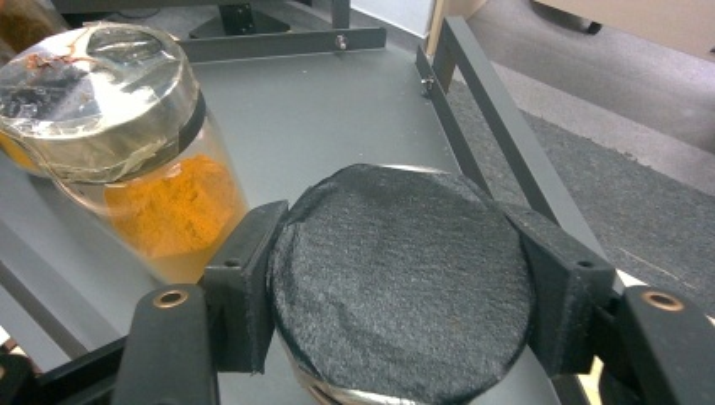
I need to know if the spot at pixel <354, 373> is closer than 0.08 m to the camera.
1. Yes
2. No
Answer:
1
How far are the spot at pixel <666, 49> and the spot at pixel <623, 88> from each other?
1. 0.45 m
2. 0.88 m
Answer:
1
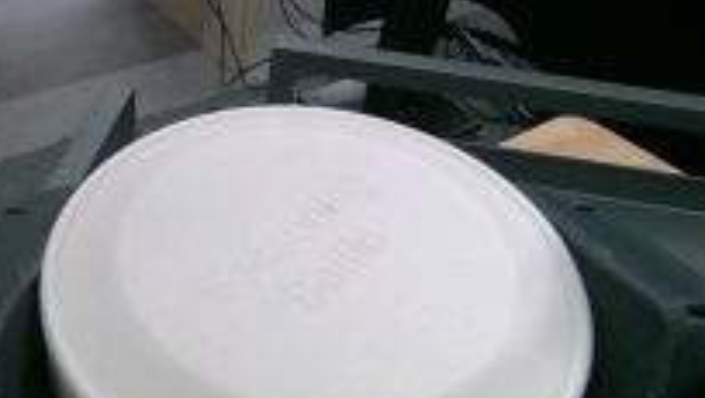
I need to know if the spot at pixel <202, 77> is closer than 1 m to the camera.
1. No
2. Yes
Answer:
1
How far are the spot at pixel <202, 77> and the spot at pixel <222, 70> from each other?
1. 0.13 m
2. 0.26 m
3. 0.06 m
Answer:
3
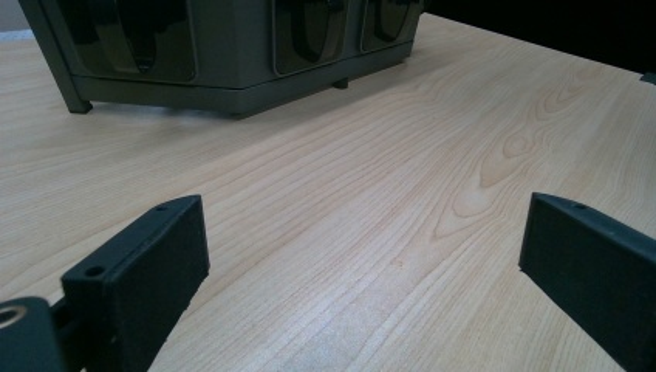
I need to know if the spot at pixel <353, 352> is closer than 0.069 m to the camera.
1. No
2. Yes
Answer:
1
How far are the spot at pixel <116, 61> and the spot at pixel <180, 126> from each other?
1. 0.06 m
2. 0.01 m
3. 0.03 m
4. 0.14 m
Answer:
1
